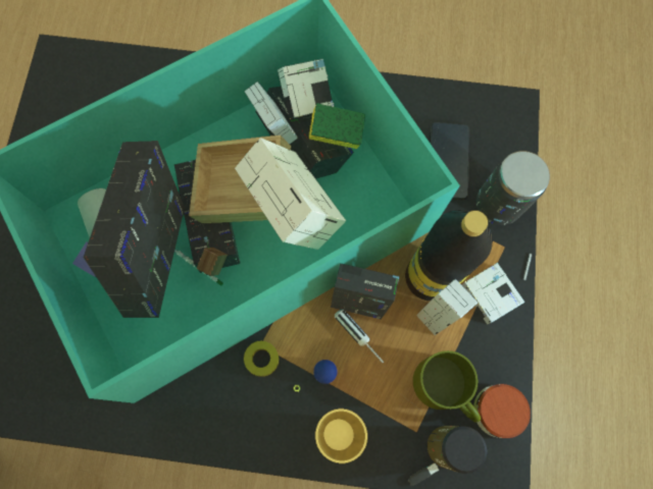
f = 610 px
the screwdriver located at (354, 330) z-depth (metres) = 1.042
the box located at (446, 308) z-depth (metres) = 0.909
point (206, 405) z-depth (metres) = 1.020
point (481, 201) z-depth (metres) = 1.101
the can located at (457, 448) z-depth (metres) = 0.897
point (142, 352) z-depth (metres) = 1.037
